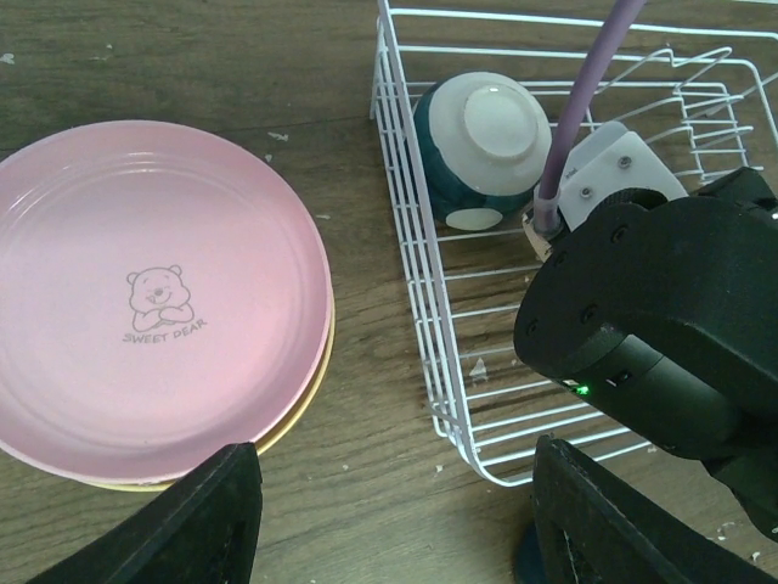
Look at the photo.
Operator: Quick question: the tan-yellow plate at (287, 422) or the pink plate at (165, 288), which is closer to the gripper's fingertips?
Options: the tan-yellow plate | the pink plate
Robot: the tan-yellow plate
Operator: Which direction in the image, down or up, should the tan-yellow plate at (287, 422) be moved toward the bowl at (481, 127)?
Options: up | down
Robot: up
Operator: Is 14 centimeters forward too short, in the sense that the gripper's fingertips would stop short of the bowl at (481, 127)?
Options: Yes | No
Robot: Yes
Operator: in the photo, which way should the gripper shift sideways to get in line with the bowl at (481, 127)?
Options: right | left
Robot: right
